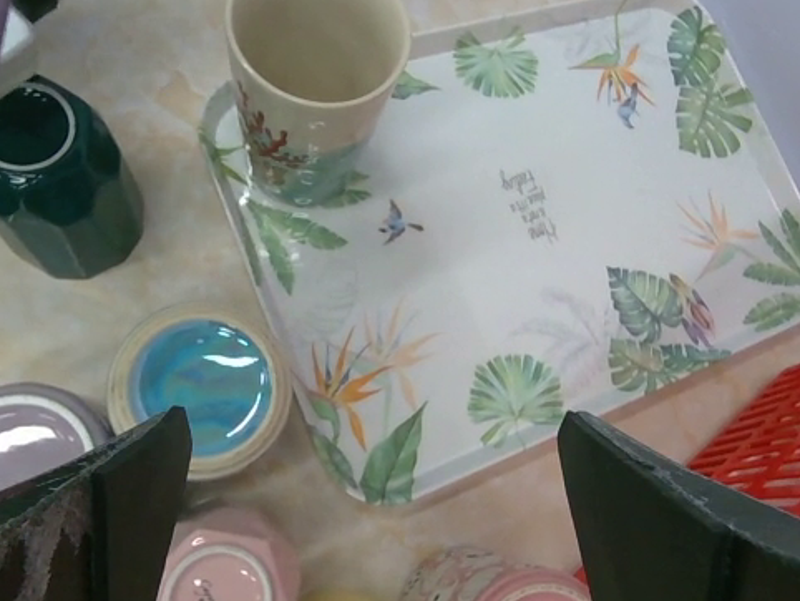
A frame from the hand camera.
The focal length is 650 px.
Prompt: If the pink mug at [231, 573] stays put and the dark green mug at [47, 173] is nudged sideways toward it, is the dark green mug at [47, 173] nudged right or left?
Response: Right.

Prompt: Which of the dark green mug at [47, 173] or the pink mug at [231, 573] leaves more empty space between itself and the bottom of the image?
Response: The dark green mug.

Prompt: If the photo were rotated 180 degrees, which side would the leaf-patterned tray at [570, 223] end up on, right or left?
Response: Left.

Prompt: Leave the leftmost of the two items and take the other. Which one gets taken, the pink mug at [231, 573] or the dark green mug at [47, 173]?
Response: The pink mug.

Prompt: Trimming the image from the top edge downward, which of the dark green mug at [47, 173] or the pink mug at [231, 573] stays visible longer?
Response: The pink mug.

